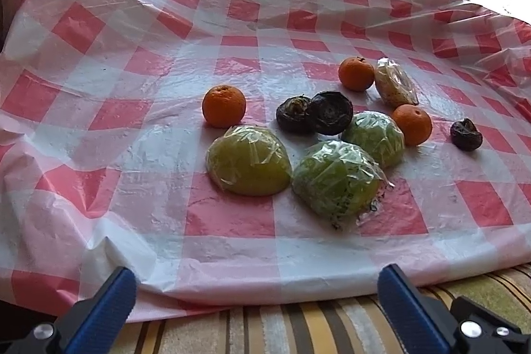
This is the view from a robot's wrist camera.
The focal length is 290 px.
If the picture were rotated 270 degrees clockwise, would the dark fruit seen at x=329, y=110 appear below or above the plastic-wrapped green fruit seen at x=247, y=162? above
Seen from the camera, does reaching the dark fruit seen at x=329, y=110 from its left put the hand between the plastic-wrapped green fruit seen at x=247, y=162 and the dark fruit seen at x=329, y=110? yes
